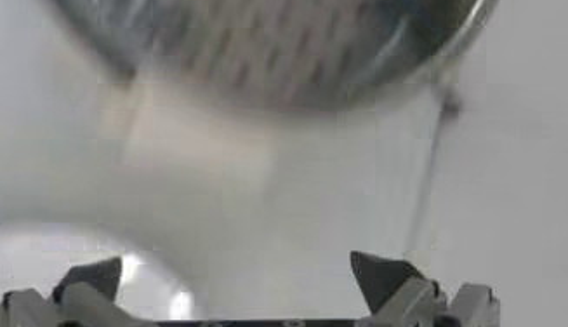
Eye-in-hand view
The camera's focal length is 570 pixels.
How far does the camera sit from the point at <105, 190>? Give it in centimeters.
45.7
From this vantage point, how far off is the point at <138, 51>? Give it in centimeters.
28.9
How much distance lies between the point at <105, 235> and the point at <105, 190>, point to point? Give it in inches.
1.6
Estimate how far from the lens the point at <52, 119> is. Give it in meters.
0.435
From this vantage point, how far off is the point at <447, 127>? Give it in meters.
0.610
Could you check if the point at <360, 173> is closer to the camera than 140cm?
yes
